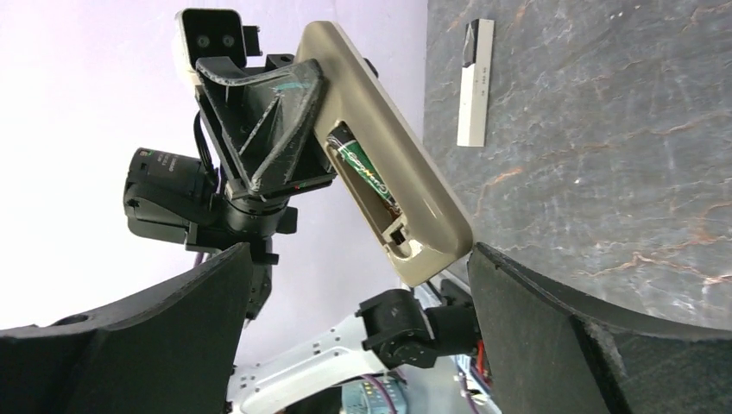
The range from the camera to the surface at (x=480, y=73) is 452 millimetres.
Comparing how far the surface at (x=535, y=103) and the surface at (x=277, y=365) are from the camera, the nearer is the surface at (x=535, y=103).
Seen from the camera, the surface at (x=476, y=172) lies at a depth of 496 millimetres.
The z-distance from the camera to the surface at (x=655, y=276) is 259 millimetres.
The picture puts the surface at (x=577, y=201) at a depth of 327 millimetres.
